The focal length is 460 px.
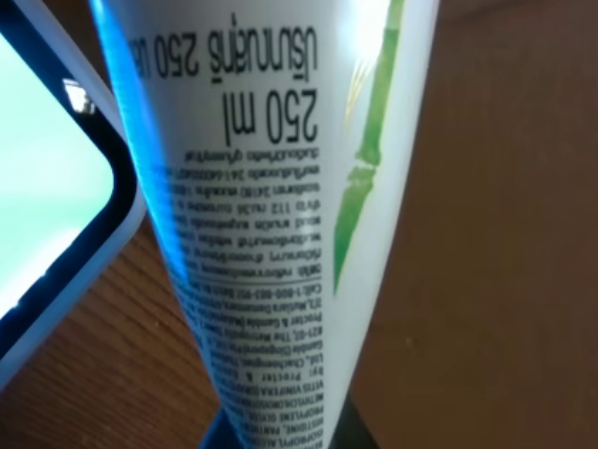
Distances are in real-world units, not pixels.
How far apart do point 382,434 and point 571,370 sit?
0.187 meters

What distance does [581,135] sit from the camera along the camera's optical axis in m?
0.172

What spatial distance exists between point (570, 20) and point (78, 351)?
0.226m

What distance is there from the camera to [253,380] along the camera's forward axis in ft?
0.204

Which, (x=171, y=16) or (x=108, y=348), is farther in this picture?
(x=108, y=348)

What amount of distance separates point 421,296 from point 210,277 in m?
0.219

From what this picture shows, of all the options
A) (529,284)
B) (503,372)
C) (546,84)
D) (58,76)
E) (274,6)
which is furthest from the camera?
(503,372)

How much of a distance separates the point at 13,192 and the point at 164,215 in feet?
0.204

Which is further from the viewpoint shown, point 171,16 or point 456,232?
point 456,232

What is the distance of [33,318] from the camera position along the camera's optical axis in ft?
0.351

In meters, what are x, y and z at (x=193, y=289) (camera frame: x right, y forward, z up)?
(-0.014, 0.062, -0.009)

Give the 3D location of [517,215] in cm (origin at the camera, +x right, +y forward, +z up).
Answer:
(9.7, 20.5, 0.4)

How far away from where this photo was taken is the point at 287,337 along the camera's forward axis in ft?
0.197

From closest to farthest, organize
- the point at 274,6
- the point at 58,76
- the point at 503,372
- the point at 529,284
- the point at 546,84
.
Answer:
the point at 274,6 < the point at 58,76 < the point at 546,84 < the point at 529,284 < the point at 503,372

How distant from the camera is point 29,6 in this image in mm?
100

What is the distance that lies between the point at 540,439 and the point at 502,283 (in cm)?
20.3

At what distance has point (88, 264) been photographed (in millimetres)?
116

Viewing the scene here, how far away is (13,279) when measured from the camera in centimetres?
10.3

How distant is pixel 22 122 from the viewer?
10.0 centimetres

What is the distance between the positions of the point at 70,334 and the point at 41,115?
0.128 m

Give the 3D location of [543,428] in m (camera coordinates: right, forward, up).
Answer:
(0.185, 0.347, -0.154)

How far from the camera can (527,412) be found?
0.334 m

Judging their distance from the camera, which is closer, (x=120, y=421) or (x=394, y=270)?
(x=120, y=421)
